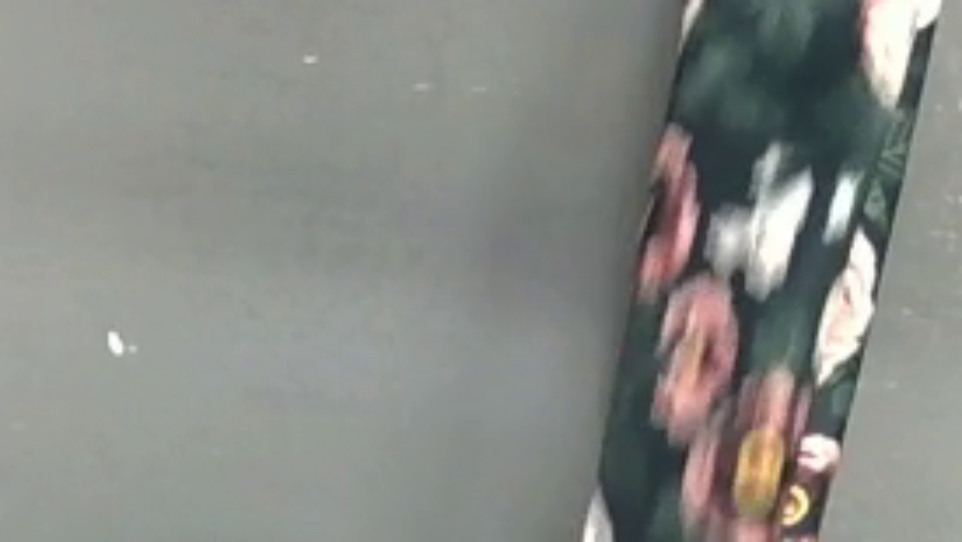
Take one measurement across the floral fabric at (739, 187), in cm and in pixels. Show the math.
Actual size ≈ 3.4 cm
Endpoints: (651, 172), (888, 213)
Size in the image = √((888 − 651)² + (213 − 172)²) = 241 px
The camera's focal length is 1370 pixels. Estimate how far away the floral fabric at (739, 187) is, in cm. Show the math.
Distance from the camera = focal length × actual size ÷ size in the image = 1370 × 3.4 ÷ 241 = 19.3 cm
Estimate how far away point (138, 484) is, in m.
0.24
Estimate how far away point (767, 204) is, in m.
0.19
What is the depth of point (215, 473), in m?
0.24
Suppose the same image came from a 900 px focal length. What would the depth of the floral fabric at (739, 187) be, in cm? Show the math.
Distance from the camera = focal length × actual size ÷ size in the image = 900 × 3.4 ÷ 241 = 12.7 cm
